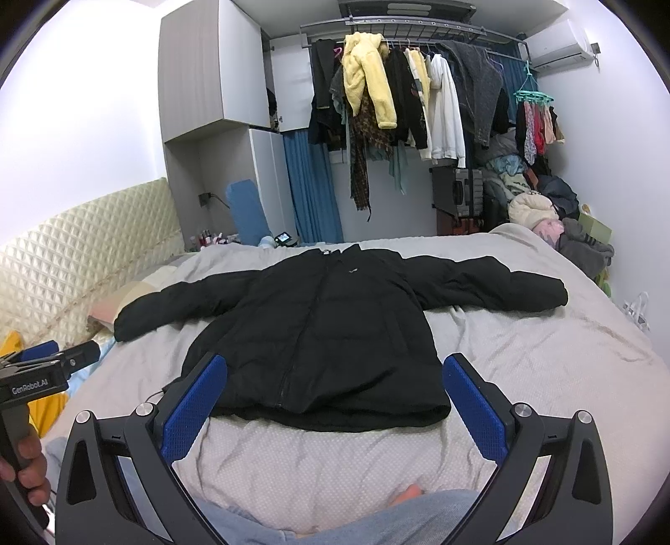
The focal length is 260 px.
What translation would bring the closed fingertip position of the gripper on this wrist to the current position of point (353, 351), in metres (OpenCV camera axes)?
(0.036, 0.091, 0.321)

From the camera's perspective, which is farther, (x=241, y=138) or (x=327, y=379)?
(x=241, y=138)

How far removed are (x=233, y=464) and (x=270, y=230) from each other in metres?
1.578

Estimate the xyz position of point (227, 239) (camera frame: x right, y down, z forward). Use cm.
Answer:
(-78.4, -30.6, 177.8)

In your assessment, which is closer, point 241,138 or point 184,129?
point 184,129

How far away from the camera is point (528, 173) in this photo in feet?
4.964

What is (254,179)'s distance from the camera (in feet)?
5.272

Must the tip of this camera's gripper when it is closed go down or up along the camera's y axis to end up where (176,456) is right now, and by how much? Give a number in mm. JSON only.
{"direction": "down", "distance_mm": 22}

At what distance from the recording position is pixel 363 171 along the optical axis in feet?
5.180

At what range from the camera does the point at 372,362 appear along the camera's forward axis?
0.412 metres

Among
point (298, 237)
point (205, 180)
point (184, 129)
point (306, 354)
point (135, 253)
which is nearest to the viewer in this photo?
point (306, 354)

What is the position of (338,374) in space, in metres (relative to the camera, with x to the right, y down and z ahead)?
(0.010, 0.149, 0.392)

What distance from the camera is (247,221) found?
1447 millimetres

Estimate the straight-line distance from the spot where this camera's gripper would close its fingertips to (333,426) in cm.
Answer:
29.5

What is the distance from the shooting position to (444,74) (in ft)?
3.520

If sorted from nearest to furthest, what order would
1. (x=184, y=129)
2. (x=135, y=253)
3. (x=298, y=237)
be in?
(x=135, y=253) < (x=184, y=129) < (x=298, y=237)

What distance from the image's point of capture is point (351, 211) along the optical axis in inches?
100.22

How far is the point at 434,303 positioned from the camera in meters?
0.565

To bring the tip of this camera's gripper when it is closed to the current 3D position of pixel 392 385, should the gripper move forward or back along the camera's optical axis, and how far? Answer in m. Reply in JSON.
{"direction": "forward", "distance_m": 0.217}

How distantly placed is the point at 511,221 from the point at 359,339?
1.832m

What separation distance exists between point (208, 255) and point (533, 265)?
137.2 cm

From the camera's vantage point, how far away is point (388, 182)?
237.0 cm

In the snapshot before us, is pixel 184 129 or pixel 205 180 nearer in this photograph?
pixel 184 129

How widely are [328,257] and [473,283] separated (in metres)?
0.487

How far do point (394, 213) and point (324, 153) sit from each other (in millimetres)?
926

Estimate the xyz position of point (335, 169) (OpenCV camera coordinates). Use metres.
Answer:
(0.027, -1.085, 2.336)

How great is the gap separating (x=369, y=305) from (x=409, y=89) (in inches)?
51.18
